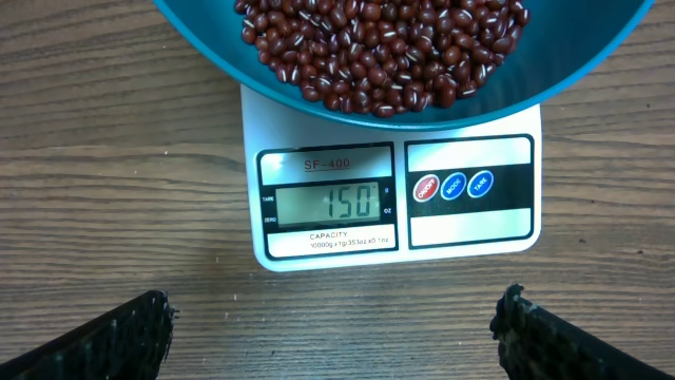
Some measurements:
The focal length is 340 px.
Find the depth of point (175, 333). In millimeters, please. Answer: Maybe 185 mm.
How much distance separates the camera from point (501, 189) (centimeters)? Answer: That's 17.8 cm.
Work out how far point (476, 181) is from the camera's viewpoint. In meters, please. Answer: It's about 0.177 m away.
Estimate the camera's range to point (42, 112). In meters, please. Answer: I'd estimate 0.184 m.
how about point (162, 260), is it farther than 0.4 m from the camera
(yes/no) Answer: No
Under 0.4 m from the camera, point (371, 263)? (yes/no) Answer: Yes
